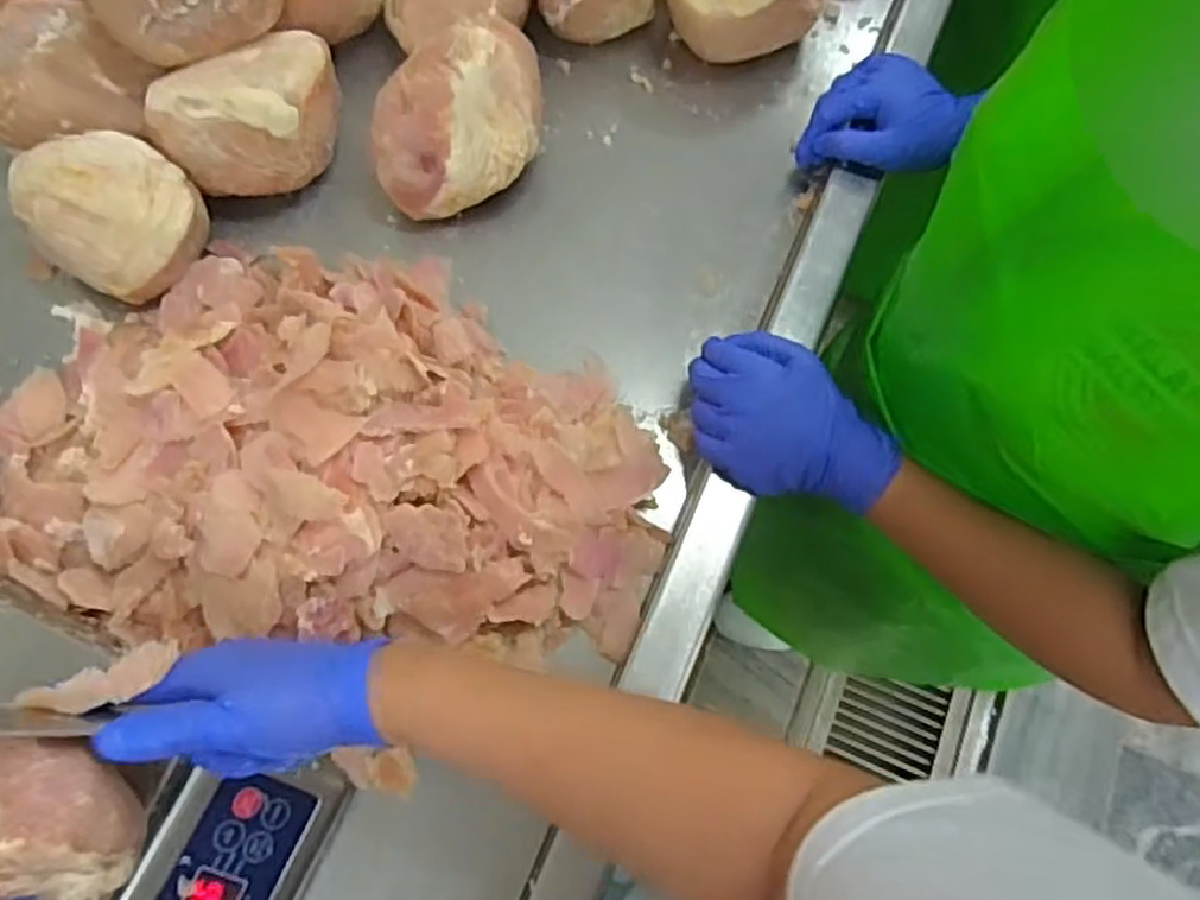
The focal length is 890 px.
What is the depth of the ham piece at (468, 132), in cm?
69.1
